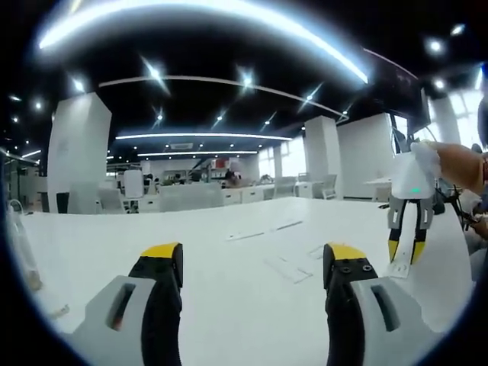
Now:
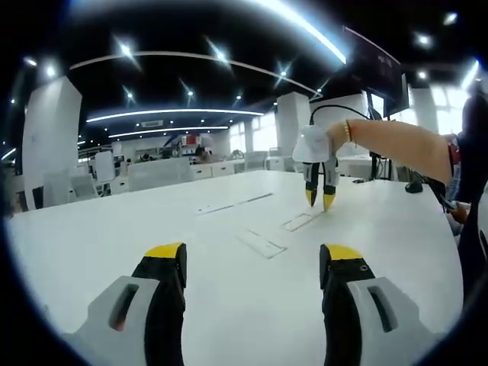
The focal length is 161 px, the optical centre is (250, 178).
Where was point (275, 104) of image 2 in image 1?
[303, 129]
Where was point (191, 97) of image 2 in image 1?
[220, 122]
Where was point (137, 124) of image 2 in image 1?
[167, 146]
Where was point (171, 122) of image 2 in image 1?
[201, 145]
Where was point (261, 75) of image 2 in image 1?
[288, 99]
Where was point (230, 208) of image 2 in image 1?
[260, 235]
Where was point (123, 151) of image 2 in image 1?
[152, 170]
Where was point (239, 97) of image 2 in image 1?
[267, 122]
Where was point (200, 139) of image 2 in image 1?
[230, 163]
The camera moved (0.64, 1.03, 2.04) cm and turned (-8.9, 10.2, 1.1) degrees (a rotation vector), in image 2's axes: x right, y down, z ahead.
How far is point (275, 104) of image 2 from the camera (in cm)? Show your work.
In image 1: (303, 129)
Lens distortion: too large to triangulate
Depth by eye ≈ 505.2 cm
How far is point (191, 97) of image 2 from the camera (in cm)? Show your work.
In image 1: (220, 122)
Lens distortion: too large to triangulate
Depth by eye ≈ 411.9 cm
